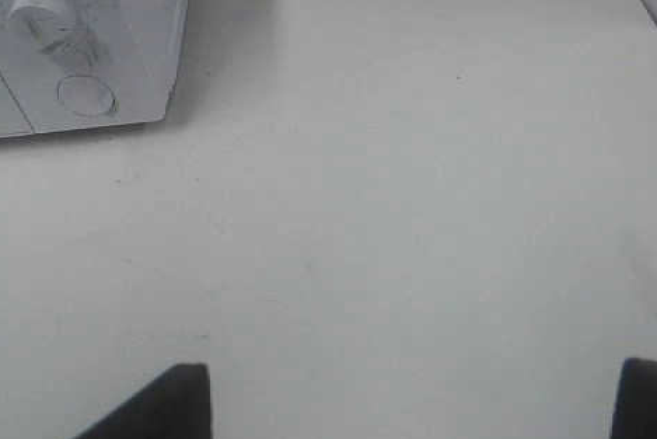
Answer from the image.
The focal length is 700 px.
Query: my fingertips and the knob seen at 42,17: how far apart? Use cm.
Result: My estimate: 40.4 cm.
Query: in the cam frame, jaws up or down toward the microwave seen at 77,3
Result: Up from the camera's view.
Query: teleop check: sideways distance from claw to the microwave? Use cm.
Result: About 19.8 cm left, I think.
